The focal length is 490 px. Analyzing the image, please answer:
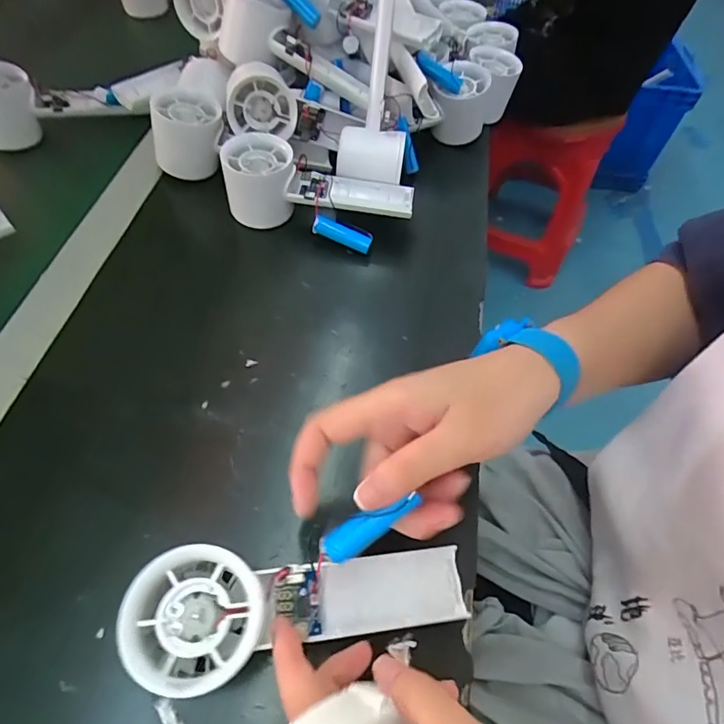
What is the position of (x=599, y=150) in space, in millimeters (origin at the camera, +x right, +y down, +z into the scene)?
(571, -508, 1176)

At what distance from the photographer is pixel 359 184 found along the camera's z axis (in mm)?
421

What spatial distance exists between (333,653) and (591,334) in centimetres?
26.7

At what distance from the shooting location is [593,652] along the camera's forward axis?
30.2cm

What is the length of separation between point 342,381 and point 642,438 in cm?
19.6

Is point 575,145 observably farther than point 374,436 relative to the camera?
Yes

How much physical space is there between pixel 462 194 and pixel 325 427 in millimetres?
350

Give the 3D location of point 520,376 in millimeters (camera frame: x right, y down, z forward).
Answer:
(77, 7, 236)

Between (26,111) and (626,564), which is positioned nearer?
(626,564)

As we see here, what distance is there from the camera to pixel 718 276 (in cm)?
27.7

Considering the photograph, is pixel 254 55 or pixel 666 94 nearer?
pixel 254 55

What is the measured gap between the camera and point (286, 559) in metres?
0.277

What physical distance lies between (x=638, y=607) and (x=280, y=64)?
51.5 cm

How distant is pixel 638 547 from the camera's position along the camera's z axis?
30.4 cm

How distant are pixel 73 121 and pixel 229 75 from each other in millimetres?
168

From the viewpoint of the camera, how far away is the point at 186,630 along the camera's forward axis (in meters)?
0.215

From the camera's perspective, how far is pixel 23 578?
0.888 ft

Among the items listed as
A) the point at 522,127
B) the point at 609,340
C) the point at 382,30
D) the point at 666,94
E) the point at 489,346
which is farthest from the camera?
the point at 666,94

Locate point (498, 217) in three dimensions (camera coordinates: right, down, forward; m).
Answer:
(0.446, -0.473, 1.603)

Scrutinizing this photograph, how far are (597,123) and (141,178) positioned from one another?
109.6 centimetres

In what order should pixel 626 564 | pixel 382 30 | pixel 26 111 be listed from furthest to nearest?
pixel 26 111 > pixel 382 30 > pixel 626 564

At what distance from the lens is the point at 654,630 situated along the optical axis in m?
0.279

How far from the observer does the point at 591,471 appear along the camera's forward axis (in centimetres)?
35.5
